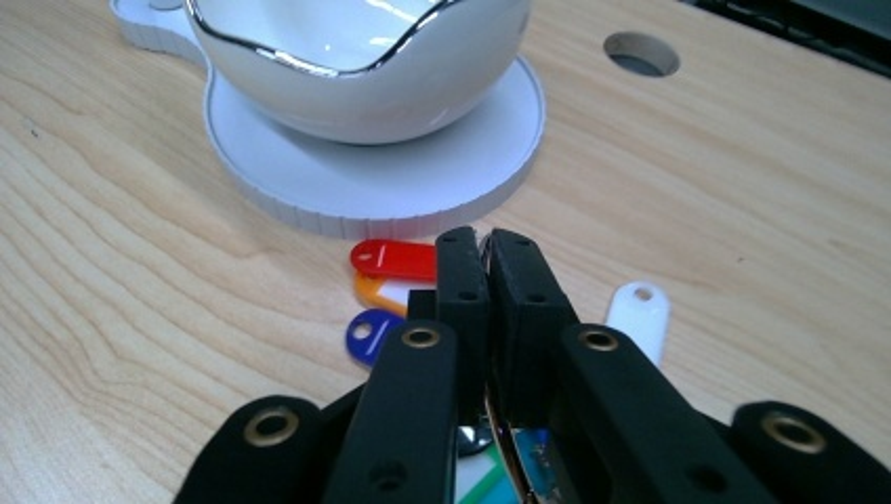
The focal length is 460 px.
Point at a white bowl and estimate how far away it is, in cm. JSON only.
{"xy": [362, 70], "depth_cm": 14.6}
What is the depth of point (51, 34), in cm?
25.8
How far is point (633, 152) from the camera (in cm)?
24.2
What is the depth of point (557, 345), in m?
0.075
